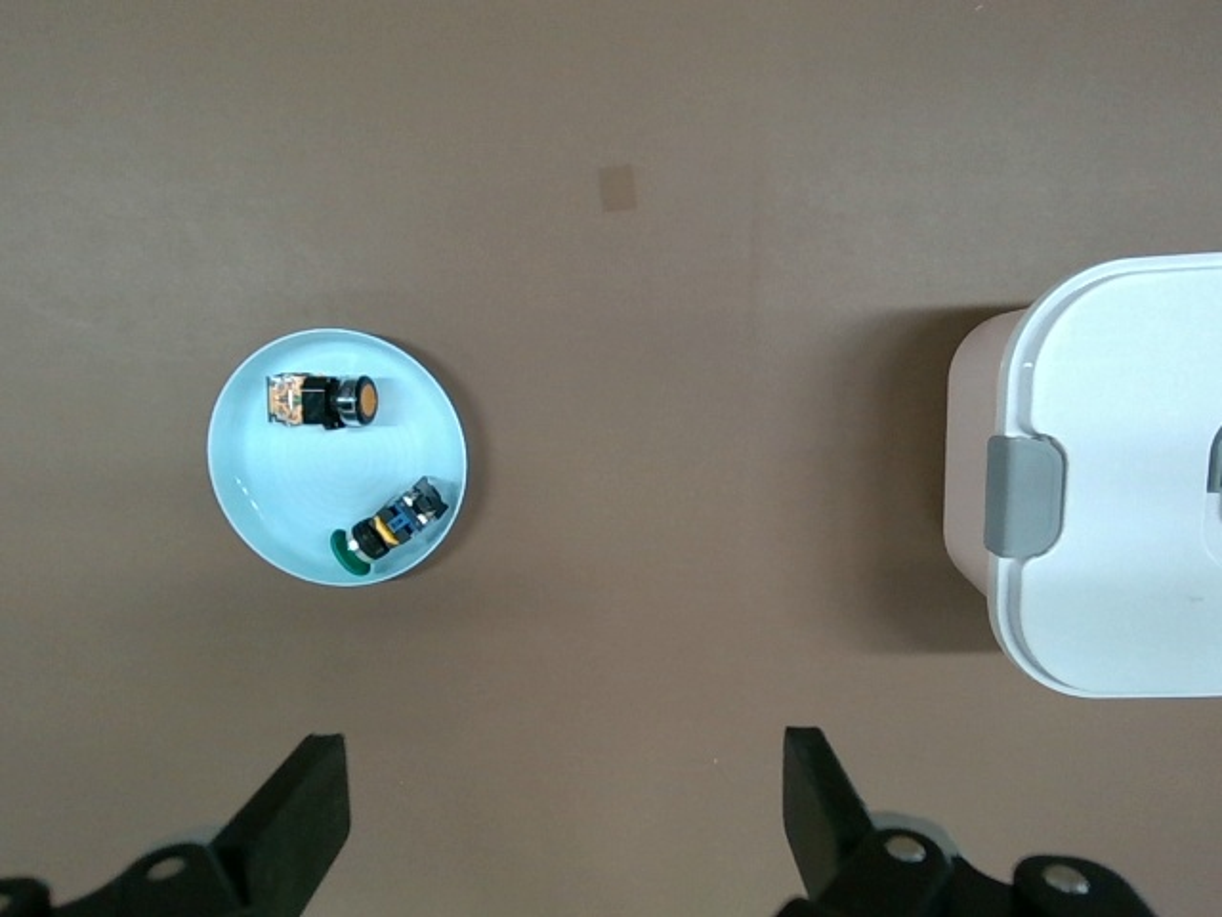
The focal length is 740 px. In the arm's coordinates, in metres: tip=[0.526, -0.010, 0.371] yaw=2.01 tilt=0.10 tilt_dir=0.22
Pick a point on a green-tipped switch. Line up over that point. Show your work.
Green-tipped switch: at (394, 532)
Spot straight below the gripper: (614, 458)
Offset right in the image ≈ -0.152 m
Offset up in the image ≈ -0.043 m
Image right, in the arm's axes = (cos(yaw), sin(yaw)) = (cos(2.01), sin(2.01)) = (-0.425, 0.905)
Image up, in the arm's axes = (-sin(yaw), cos(yaw)) = (-0.905, -0.425)
Move = offset right · image right + offset up · image up = -0.152 · (-0.425, 0.905) + (-0.043) · (-0.905, -0.425) = (0.104, -0.119) m
New position = tip + move = (0.526, -0.010) + (0.104, -0.119) = (0.630, -0.129) m
Distance to move = √(0.104² + (-0.119)²) = 0.158 m
Lined up before moving (within 0.02 m)? 0.158 ≥ 0.02, so no
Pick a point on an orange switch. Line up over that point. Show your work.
Orange switch: at (327, 405)
Spot straight below the gripper: (614, 458)
Offset right in the image ≈ -0.193 m
Offset up in the image ≈ 0.044 m
Image right, in the arm's axes = (cos(yaw), sin(yaw)) = (cos(2.01), sin(2.01)) = (-0.425, 0.905)
Image up, in the arm's axes = (-sin(yaw), cos(yaw)) = (-0.905, -0.425)
Move = offset right · image right + offset up · image up = -0.193 · (-0.425, 0.905) + 0.044 · (-0.905, -0.425) = (0.042, -0.193) m
New position = tip + move = (0.526, -0.010) + (0.042, -0.193) = (0.568, -0.203) m
Distance to move = √(0.042² + (-0.193)²) = 0.198 m
Lined up before moving (within 0.02 m)? 0.198 ≥ 0.02, so no
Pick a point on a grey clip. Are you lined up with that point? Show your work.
Grey clip: at (1032, 497)
Spot straight below the gripper: (614, 458)
Offset right in the image ≈ 0.219 m
Offset up in the image ≈ 0.003 m
Image right, in the arm's axes = (cos(yaw), sin(yaw)) = (cos(2.01), sin(2.01)) = (-0.425, 0.905)
Image up, in the arm's axes = (-sin(yaw), cos(yaw)) = (-0.905, -0.425)
Move = offset right · image right + offset up · image up = 0.219 · (-0.425, 0.905) + 0.003 · (-0.905, -0.425) = (-0.096, 0.197) m
New position = tip + move = (0.526, -0.010) + (-0.096, 0.197) = (0.430, 0.187) m
Distance to move = √((-0.096)² + 0.197²) = 0.219 m
Lined up (within 0.02 m)? 0.219 ≥ 0.02, so no
